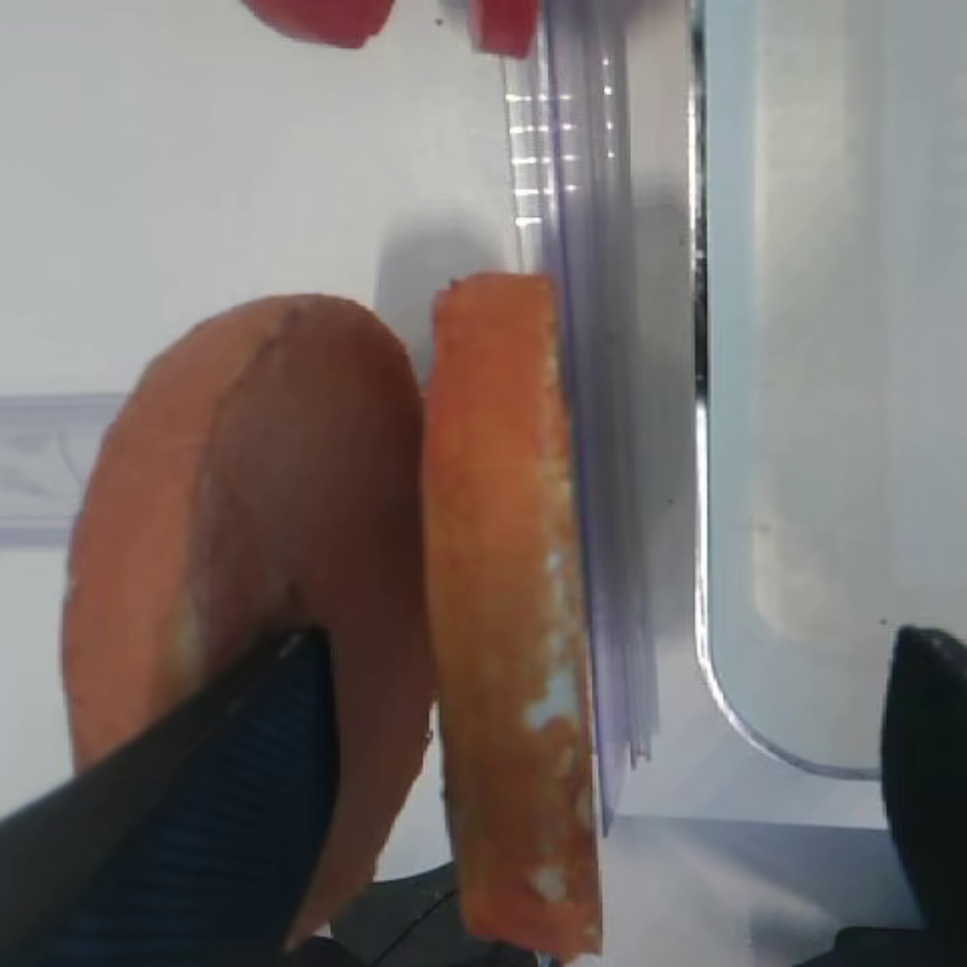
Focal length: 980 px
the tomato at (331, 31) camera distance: 12.7 cm
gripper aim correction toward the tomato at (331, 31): Left: 3.5 cm, up: 7.2 cm
